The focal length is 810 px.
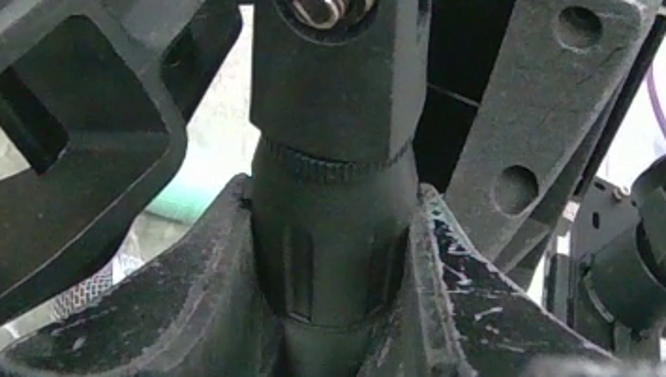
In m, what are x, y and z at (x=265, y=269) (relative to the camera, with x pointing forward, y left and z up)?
(0.125, 0.010, -0.012)

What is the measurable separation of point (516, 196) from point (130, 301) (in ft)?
0.267

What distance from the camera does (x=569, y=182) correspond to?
0.159 m

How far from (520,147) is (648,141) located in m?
0.603

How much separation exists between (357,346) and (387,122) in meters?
0.051

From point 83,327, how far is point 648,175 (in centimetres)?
46.3

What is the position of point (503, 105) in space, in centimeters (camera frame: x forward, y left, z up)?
(14.1, -3.0, 1.5)

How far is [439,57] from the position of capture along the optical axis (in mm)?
163

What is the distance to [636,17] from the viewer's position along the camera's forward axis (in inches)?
4.84

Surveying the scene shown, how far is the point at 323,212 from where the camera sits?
0.117m

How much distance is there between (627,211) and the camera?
2.006ft

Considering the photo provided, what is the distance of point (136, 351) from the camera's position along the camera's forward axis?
7.7 cm

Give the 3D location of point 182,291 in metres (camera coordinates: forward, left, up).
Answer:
(0.094, 0.017, -0.011)

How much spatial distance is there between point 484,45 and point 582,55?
1.10 inches

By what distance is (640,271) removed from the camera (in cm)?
51.9

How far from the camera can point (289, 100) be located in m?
0.104

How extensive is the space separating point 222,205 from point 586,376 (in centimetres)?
9.5

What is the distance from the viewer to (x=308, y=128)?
106 mm
